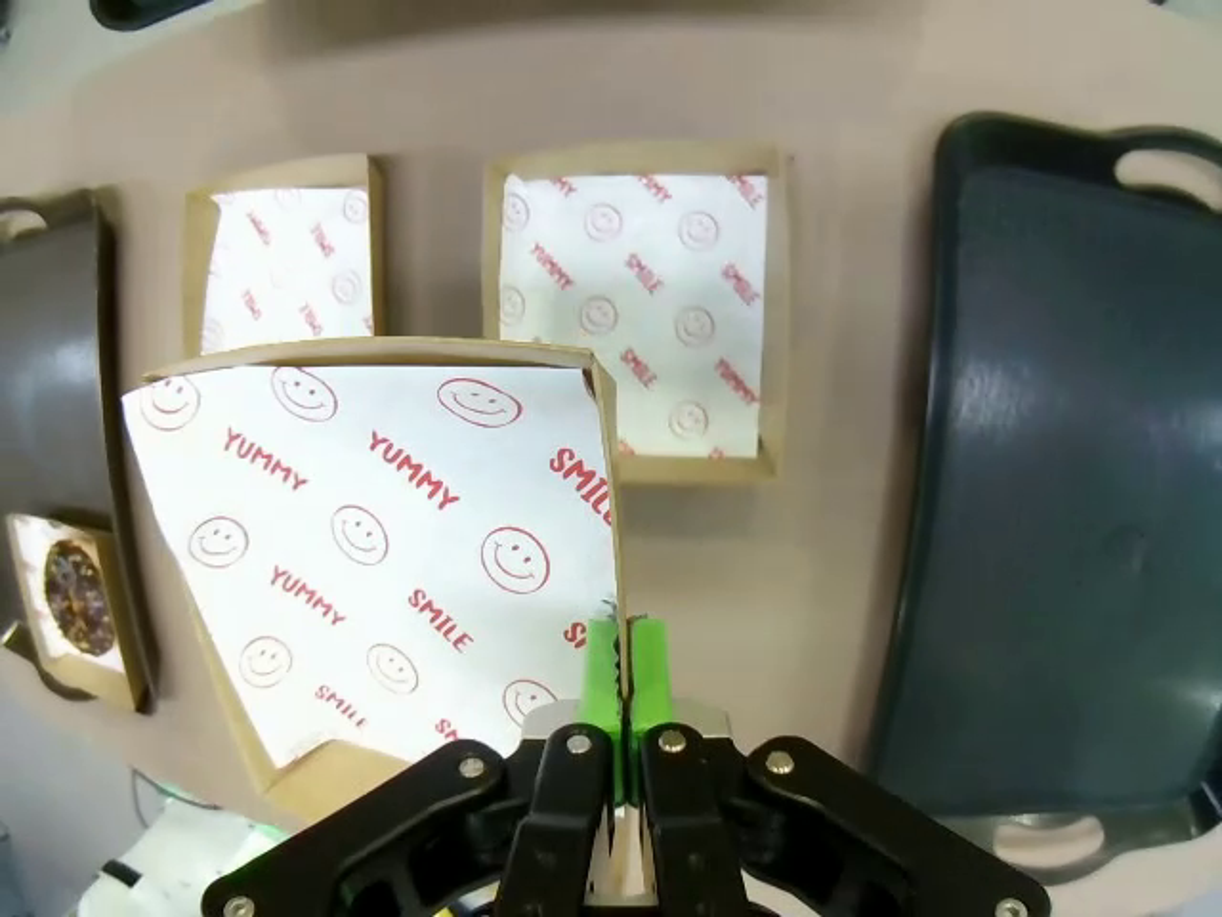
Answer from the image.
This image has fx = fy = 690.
Input: In the real world, how wide is the paper-lined box seen at (638, 253)?
Output: 14.5 cm.
Input: For this image, determine the depth of the paper-lined box seen at (638, 253).
Output: 30.8 cm.
